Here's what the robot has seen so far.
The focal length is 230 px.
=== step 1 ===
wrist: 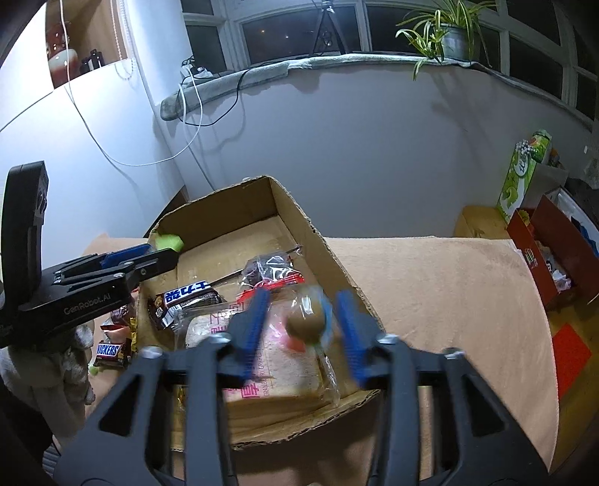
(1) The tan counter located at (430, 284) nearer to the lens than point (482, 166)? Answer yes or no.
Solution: Yes.
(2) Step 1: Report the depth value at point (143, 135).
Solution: Roughly 53.4 cm.
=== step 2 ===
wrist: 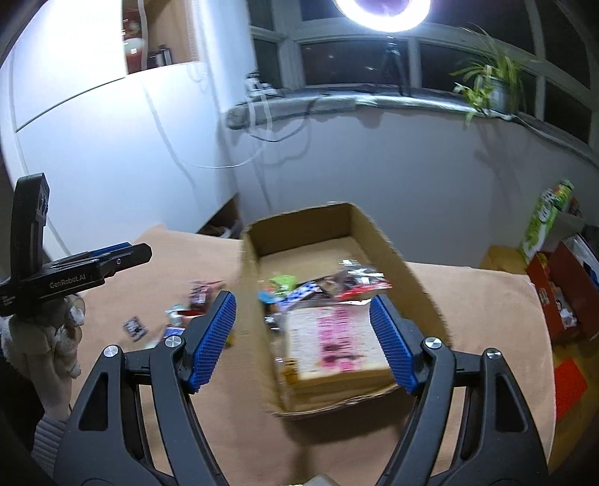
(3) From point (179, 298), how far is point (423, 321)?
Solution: Roughly 33.0 cm.
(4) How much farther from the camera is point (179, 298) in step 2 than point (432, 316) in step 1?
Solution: 13.1 cm.
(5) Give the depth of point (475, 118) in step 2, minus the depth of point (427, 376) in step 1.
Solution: 35.8 cm.
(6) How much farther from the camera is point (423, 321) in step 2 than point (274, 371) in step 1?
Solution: 6.3 cm.
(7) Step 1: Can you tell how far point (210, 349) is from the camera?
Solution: Roughly 6.9 cm.
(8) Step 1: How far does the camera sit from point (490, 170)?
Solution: Roughly 50.6 cm.
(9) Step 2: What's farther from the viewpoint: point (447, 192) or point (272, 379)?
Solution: Point (447, 192).
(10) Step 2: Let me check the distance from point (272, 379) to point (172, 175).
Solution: Roughly 58.4 cm.
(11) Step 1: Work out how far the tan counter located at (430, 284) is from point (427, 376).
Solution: Roughly 16.4 cm.
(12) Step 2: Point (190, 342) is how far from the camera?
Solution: Roughly 7.2 cm.
